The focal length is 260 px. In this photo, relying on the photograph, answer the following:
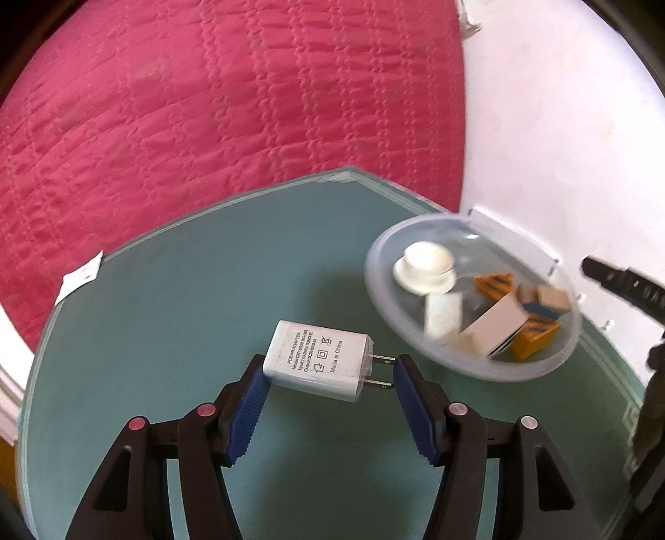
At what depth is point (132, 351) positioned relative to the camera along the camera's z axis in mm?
212

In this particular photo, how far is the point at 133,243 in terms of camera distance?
0.41m

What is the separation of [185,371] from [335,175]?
0.49 metres

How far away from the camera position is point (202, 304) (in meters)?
0.26

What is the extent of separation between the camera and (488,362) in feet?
0.46

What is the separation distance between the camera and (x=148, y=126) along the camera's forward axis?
1.123 ft

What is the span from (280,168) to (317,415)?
0.55m

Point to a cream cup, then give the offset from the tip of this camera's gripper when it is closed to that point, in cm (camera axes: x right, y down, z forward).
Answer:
(428, 266), offset (9.0, -6.0, 10.3)

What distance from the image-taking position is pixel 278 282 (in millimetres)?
273

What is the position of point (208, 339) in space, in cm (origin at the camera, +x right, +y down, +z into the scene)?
(-12.0, 4.6, 22.1)

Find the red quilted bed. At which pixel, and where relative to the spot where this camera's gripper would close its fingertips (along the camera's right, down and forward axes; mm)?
[216,104], offset (-248, -430, 258)

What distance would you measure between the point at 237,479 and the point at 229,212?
434 mm

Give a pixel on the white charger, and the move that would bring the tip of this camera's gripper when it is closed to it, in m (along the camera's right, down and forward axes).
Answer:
[319,359], offset (-0.006, -0.006, -0.026)

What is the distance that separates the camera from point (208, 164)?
1.515ft

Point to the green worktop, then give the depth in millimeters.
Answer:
(175, 316), 248 millimeters

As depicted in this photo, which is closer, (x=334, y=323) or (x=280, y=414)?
(x=280, y=414)

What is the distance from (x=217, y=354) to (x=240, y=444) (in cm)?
15.4

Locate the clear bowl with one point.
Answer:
(478, 294)

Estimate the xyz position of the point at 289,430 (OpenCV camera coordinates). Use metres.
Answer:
(-0.031, 0.095, 0.156)

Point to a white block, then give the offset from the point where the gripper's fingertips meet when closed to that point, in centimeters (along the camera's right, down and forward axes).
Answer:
(445,318), offset (8.8, -1.4, 5.8)

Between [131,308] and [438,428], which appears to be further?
[131,308]

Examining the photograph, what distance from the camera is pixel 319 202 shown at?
1.390 feet

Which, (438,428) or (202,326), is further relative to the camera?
(202,326)
